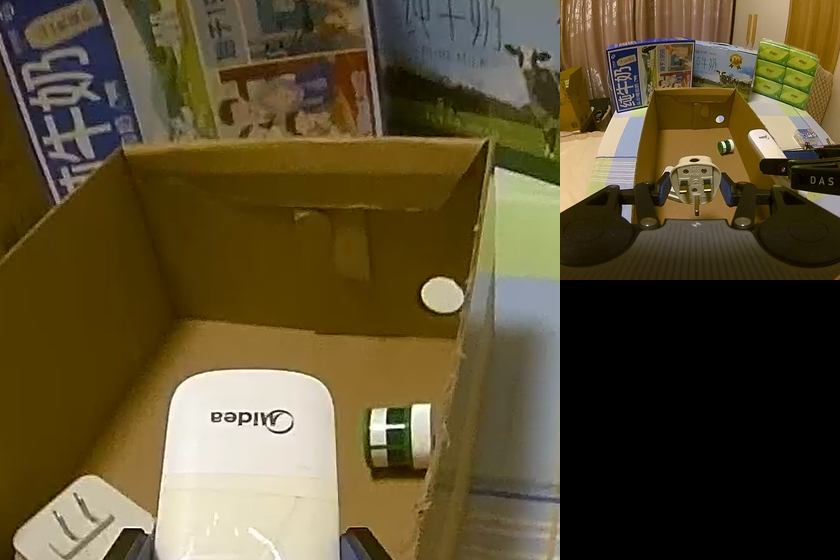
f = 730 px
| distance the white Midea remote control located at [241, 555] to the white flat two-pin plug located at [77, 528] | 21.1 centimeters |
| the white Midea remote control located at [241, 555] distance from lens | 13.3 centimeters |
| sensor-to-surface at [188, 285] distance | 47.0 centimeters |
| the surface at [52, 136] → the surface at [142, 317] length | 19.9 centimeters |
| viewer distance to the white flat two-pin plug located at [77, 528] | 31.6 centimeters |
| the surface at [52, 136] camera depth | 56.1 centimeters |
| the surface at [456, 373] camera range | 21.9 centimeters |
| farther one between the surface at [517, 344] and the surface at [141, 26] | the surface at [141, 26] |
